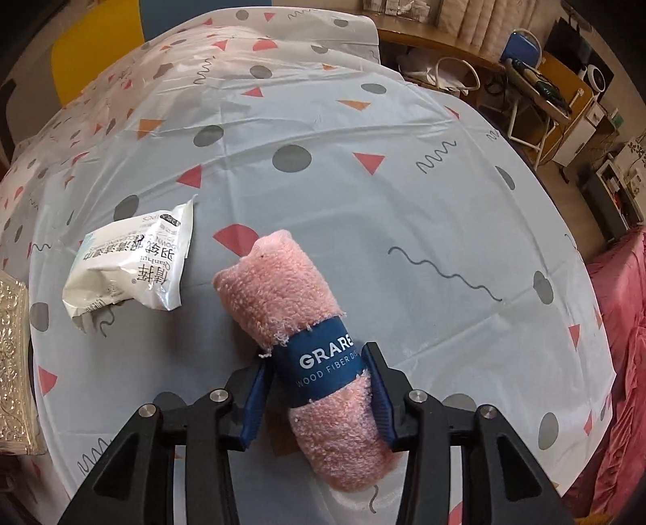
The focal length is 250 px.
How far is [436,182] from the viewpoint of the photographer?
176 millimetres

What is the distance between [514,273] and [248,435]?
7.99 inches

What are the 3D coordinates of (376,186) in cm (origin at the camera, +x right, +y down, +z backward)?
(4.5, -7.2, -17.2)

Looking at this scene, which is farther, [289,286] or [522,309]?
[522,309]

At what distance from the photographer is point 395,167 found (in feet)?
0.589

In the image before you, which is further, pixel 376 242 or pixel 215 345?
pixel 376 242

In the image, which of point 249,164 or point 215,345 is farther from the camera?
point 249,164

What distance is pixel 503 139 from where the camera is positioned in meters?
0.215

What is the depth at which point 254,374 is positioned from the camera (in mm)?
90

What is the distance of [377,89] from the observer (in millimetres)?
227

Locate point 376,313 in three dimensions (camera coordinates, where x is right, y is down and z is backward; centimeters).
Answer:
(3.4, 1.8, -13.9)

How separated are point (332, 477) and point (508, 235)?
0.212m

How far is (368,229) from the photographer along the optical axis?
0.520 feet

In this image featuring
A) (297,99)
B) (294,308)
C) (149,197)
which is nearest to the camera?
(294,308)

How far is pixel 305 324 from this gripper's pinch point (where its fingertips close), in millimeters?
40

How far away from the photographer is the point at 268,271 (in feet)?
0.335

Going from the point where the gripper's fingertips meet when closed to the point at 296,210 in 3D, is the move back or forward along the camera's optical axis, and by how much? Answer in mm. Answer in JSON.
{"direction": "forward", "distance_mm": 33}

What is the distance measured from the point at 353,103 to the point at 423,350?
24.5cm

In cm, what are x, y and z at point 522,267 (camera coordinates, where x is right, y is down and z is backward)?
(16.8, -1.2, -15.1)

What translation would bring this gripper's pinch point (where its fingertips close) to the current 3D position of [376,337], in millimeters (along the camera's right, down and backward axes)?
(32, -6, -5)

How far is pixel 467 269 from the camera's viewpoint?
0.149 meters

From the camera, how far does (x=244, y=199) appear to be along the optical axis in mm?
165

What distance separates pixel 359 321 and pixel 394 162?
0.135 meters

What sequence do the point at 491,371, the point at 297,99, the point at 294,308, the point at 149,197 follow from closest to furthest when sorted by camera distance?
1. the point at 294,308
2. the point at 491,371
3. the point at 149,197
4. the point at 297,99

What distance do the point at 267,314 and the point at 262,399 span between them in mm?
35

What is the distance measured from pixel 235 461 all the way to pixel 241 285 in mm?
99

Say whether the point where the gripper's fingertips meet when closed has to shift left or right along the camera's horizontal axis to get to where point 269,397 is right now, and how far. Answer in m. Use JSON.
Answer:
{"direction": "left", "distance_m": 0.026}
